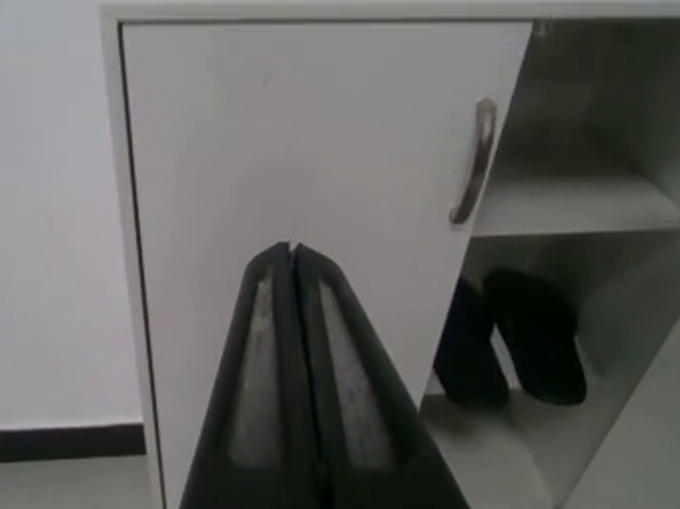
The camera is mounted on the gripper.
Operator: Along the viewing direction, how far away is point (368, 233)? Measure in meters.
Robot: about 0.510m
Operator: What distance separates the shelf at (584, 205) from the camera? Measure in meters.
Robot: about 0.695m
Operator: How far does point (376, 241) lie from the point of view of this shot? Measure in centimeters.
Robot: about 51.7cm
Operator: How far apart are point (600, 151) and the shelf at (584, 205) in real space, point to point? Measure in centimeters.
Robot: about 13.9cm
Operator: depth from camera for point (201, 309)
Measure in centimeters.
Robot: about 50.9cm
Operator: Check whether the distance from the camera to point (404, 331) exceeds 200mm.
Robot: yes
